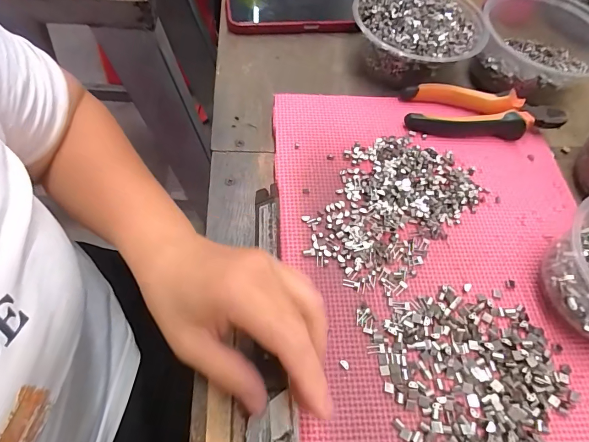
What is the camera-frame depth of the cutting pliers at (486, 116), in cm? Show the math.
Opposite edges: (400, 98), (566, 114)
True span parallel to the image plane ≈ 16.3 cm
Span in the image = √((566 - 400)² + (114 - 98)²) = 167 px
Focal length ≈ 360 px
Depth = focal length · true span / span in the image = 360 · 16.3 / 167 = 35.1 cm
